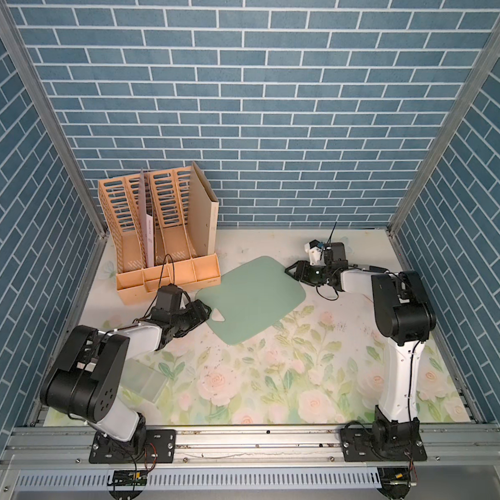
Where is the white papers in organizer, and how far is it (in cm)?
(146, 225), 87.2 cm
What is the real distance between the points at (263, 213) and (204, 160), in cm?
32.9
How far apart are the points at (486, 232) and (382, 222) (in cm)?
45.6
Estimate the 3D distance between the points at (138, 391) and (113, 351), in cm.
40.2
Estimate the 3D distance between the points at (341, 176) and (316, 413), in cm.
76.4
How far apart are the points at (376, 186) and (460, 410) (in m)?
0.737
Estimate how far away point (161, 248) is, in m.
1.060
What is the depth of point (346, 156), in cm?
102.8
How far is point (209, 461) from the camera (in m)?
0.740
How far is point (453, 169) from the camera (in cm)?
94.4
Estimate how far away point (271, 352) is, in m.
0.908
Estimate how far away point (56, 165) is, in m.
0.974
